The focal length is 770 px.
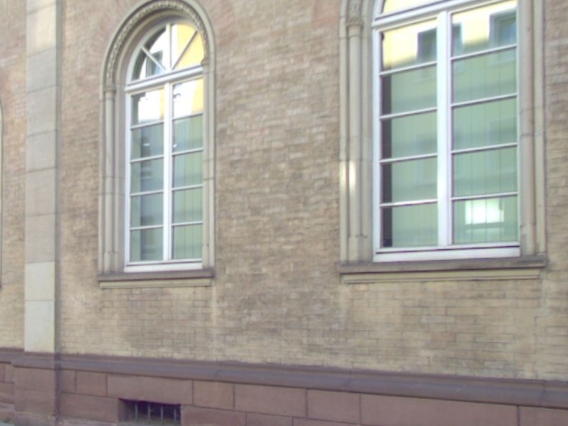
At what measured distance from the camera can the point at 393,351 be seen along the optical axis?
649 centimetres

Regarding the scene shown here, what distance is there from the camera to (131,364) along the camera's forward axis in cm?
781

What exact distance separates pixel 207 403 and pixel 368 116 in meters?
2.88

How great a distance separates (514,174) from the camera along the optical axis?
6.91m

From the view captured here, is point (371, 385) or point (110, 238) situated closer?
point (371, 385)

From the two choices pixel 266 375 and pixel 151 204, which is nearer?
pixel 266 375

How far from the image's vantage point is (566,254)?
19.6ft

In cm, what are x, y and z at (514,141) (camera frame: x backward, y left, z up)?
(-654, -169, 51)

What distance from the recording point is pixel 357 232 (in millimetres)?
6735

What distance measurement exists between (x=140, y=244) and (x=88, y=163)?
106cm

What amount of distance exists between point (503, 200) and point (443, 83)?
1.06 m

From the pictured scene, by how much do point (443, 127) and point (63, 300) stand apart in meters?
4.39

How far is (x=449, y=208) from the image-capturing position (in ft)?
21.7

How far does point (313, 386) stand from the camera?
6709 millimetres

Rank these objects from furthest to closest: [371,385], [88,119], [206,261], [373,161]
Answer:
[88,119], [206,261], [373,161], [371,385]

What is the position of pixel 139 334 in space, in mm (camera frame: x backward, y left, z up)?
(-7821, 1478, -1219)

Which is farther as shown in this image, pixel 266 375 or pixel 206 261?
pixel 206 261

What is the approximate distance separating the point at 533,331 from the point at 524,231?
74 centimetres

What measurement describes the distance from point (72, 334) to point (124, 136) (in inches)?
87.9

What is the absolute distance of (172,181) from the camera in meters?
8.11

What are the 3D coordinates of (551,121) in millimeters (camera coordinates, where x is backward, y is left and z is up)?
(-6104, -1814, 602)

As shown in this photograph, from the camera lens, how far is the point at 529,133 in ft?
20.4

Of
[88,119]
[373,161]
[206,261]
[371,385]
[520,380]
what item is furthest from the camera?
[88,119]
